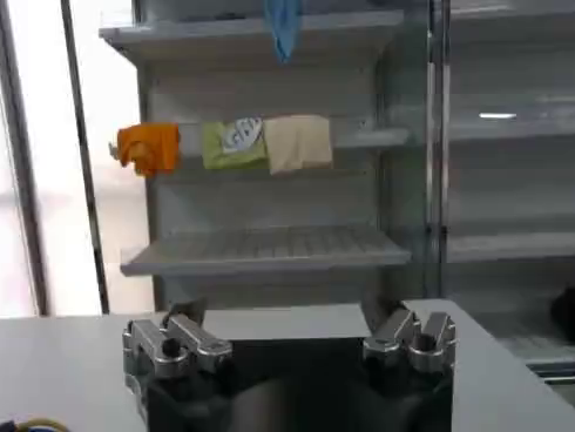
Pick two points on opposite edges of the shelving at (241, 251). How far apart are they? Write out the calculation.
True span: about 86.4 cm
Endpoints: (136, 256), (395, 244)
Span in the image = sqrt((395 - 136)^2 + (256 - 244)^2) = 259 px
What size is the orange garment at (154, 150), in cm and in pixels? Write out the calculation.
True span: about 18.4 cm
Endpoints: (117, 150), (177, 150)
Span in the image = 177 - 117 = 60 px
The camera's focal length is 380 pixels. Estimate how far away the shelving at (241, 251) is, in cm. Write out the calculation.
Distance = focal length * true span / span in the image = 380 * 86.4 / 259 = 126.8 cm
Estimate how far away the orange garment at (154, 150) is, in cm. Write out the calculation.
Distance = focal length * true span / span in the image = 380 * 18.4 / 60 = 116.5 cm
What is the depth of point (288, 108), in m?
1.510
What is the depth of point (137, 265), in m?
1.194
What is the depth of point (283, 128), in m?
1.123
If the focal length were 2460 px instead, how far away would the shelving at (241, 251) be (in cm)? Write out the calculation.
Distance = focal length * true span / span in the image = 2460 * 86.4 / 259 = 820.6 cm
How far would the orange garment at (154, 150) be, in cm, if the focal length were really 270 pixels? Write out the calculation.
Distance = focal length * true span / span in the image = 270 * 18.4 / 60 = 82.8 cm
